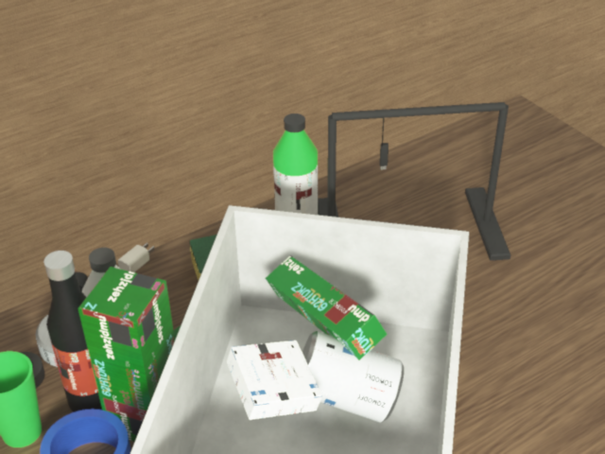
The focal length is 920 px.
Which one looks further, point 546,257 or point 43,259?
point 43,259

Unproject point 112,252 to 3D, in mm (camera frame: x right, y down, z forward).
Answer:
(-223, 29, 1076)

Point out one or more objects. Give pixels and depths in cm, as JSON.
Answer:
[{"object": "box", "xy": [326, 306], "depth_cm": 104.7}, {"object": "cup", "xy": [18, 401], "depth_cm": 103.1}]

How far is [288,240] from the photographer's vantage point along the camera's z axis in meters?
1.167

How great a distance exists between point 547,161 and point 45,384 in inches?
33.97

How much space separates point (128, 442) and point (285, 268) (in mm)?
278

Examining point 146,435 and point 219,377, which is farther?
point 219,377

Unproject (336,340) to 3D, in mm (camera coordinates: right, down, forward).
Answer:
(38, 127, 1031)

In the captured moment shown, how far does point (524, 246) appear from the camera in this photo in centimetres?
134.9

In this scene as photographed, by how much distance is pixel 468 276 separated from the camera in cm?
130.1

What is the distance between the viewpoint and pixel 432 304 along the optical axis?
1.191 m

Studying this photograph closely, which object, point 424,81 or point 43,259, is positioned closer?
point 43,259

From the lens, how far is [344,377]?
39.57 inches

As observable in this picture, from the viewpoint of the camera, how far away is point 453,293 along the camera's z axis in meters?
1.173

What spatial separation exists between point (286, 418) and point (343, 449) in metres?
0.081

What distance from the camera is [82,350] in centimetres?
104.7

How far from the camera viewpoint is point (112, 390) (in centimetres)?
103.7

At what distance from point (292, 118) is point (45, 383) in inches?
18.95
